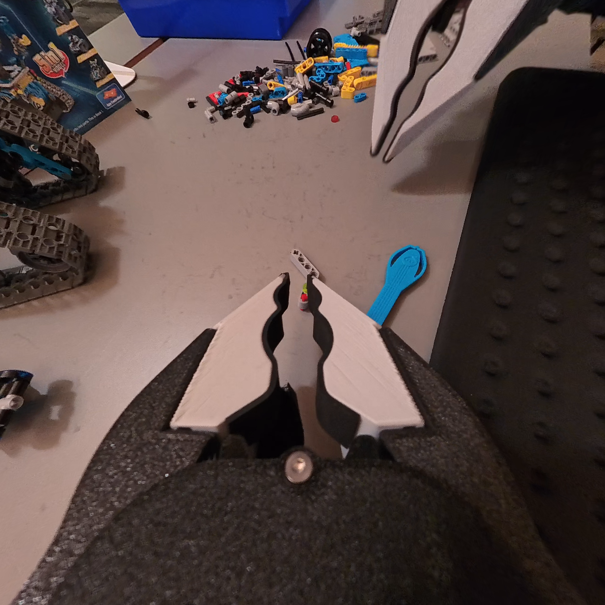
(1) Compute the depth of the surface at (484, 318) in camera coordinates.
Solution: About 0.148 m.
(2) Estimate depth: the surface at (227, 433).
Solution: About 0.062 m.
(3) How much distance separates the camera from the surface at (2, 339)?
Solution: About 0.197 m.
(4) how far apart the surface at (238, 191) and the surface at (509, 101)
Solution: About 0.267 m.
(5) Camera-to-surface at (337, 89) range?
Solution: About 0.291 m.
